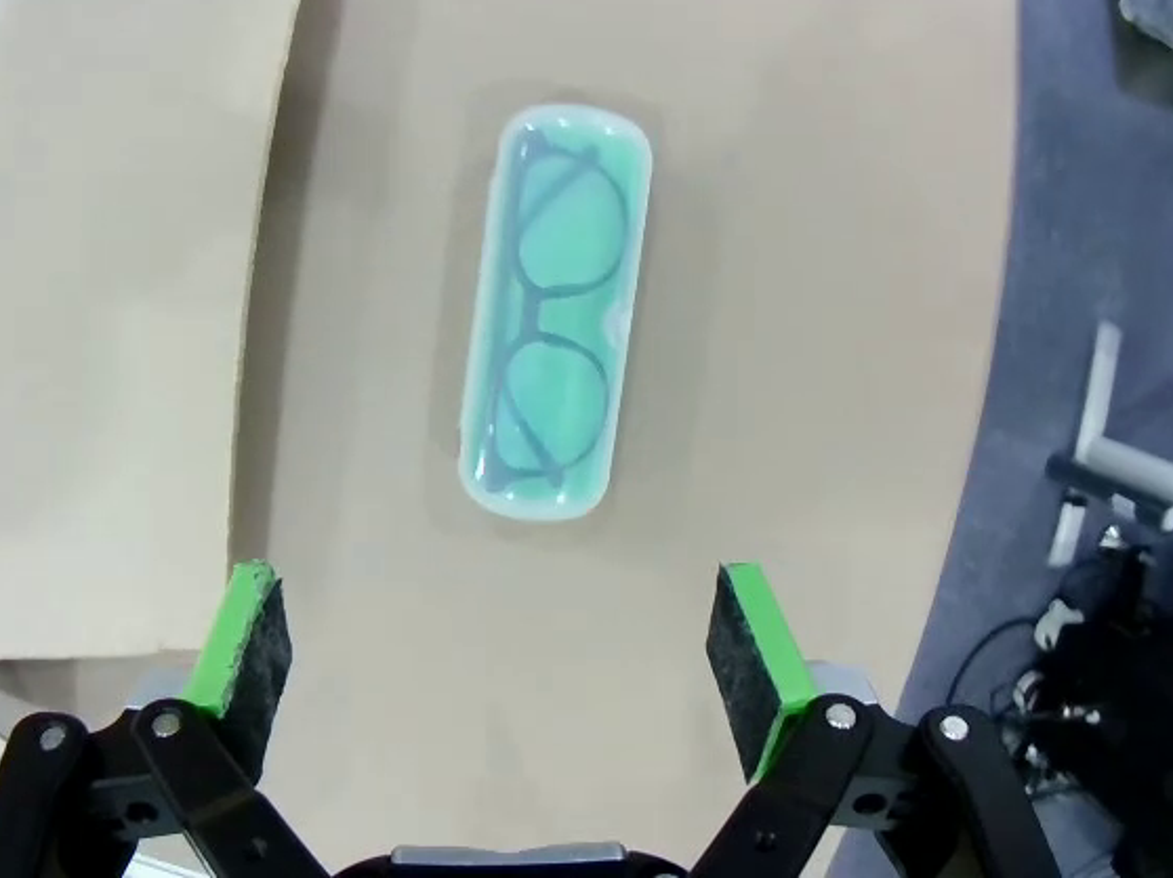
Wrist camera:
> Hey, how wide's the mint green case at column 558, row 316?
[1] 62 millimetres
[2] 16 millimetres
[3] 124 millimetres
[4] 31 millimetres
[1] 62 millimetres
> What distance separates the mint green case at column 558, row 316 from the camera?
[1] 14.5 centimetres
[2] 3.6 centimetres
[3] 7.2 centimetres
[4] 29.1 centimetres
[4] 29.1 centimetres
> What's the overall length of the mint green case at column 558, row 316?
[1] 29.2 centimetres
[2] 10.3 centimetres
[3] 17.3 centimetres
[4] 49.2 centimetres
[3] 17.3 centimetres
